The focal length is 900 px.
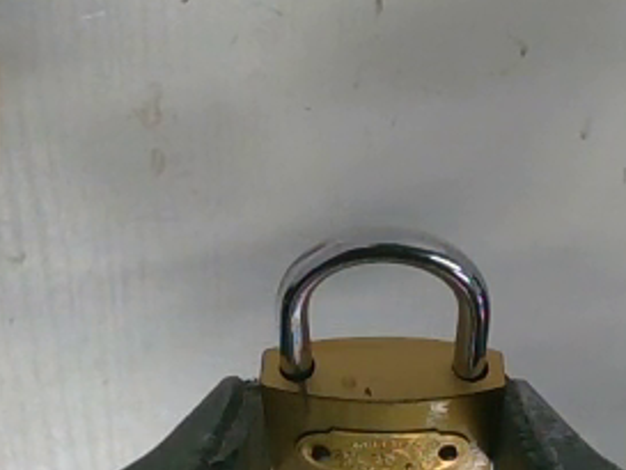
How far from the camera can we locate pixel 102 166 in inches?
8.82

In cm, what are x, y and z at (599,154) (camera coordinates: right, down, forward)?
(9.8, -2.7, 30.3)

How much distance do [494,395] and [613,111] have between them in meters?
0.196

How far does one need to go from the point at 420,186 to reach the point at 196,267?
0.238ft

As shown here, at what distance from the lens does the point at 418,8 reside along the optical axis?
24.7 cm

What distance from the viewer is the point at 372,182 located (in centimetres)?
26.3

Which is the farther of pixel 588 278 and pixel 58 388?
pixel 588 278

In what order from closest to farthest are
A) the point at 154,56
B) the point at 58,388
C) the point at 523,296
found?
the point at 154,56 → the point at 58,388 → the point at 523,296

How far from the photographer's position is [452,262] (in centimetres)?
11.7

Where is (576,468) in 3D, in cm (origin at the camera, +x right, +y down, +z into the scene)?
(3.0, 2.6, 9.7)

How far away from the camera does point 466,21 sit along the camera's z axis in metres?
0.256

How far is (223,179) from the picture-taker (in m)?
0.241

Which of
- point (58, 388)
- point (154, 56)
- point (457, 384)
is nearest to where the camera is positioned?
point (457, 384)

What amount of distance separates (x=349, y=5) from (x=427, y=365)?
0.132m

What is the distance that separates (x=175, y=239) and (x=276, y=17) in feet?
0.207

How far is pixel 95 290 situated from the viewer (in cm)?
23.6

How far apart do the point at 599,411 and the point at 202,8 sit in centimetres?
24.1

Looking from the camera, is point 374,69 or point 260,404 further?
point 374,69

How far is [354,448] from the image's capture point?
126 millimetres

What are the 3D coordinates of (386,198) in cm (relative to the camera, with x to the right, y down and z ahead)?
(2.2, -1.1, 26.8)

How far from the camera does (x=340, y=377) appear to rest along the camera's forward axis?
12.9 cm

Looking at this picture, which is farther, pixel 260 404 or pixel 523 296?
pixel 523 296

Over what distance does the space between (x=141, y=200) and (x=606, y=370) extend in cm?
21.2
